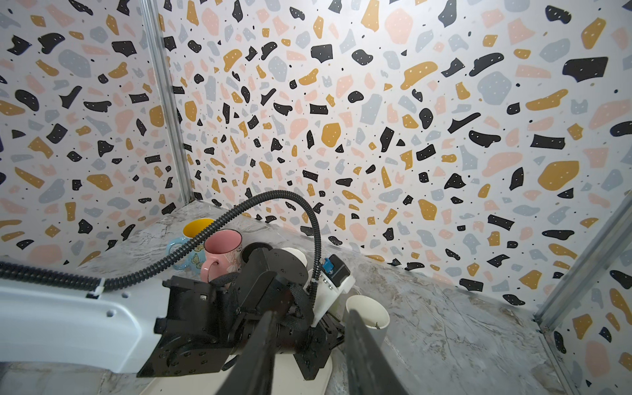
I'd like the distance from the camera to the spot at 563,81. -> Around 413 mm.
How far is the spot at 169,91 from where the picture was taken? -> Around 746 mm.
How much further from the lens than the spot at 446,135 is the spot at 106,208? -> Around 165 mm.
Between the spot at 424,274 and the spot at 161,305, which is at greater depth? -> The spot at 424,274.
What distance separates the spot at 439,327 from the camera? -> Around 511 mm.
